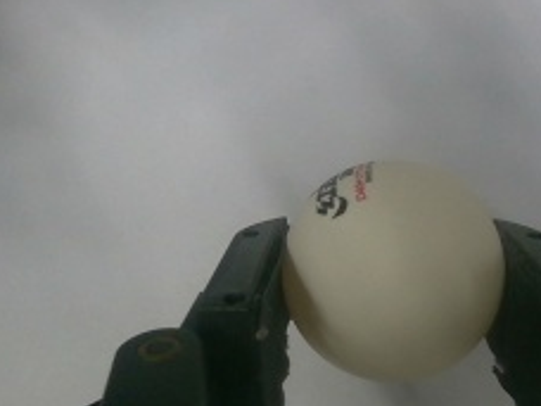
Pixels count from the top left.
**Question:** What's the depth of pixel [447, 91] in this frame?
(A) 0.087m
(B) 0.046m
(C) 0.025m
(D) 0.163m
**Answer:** D

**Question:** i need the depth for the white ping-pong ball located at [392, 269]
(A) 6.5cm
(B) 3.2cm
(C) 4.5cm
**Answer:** A

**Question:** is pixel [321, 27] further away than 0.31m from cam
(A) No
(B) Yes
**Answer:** A

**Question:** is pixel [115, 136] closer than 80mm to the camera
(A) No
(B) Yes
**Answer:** A

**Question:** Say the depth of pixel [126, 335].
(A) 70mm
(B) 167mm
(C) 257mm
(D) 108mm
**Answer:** B

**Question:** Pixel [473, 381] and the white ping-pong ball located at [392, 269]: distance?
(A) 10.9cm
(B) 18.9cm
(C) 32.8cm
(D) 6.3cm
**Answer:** A

